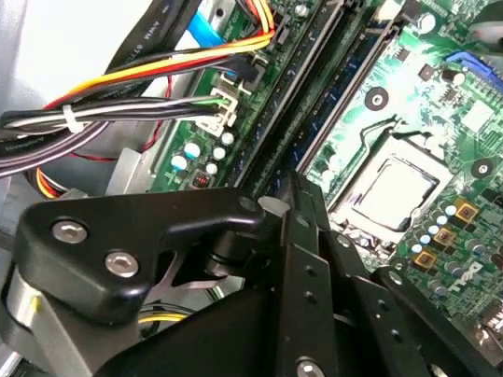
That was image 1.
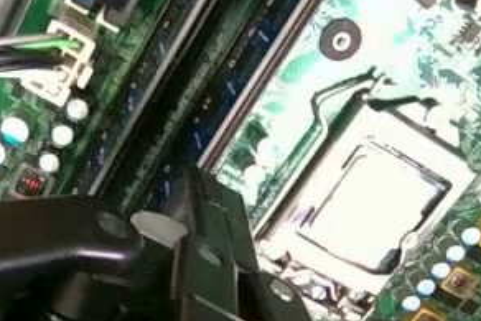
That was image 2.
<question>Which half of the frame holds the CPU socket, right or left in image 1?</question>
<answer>right</answer>
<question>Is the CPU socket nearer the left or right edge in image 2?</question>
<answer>right</answer>
